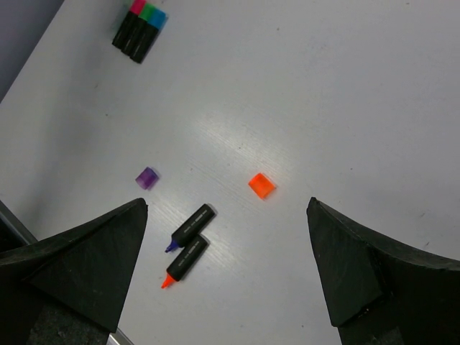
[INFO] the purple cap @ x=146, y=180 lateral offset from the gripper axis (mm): 145 to the left
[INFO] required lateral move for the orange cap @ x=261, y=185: right
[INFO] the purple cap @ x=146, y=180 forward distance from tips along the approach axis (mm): 208
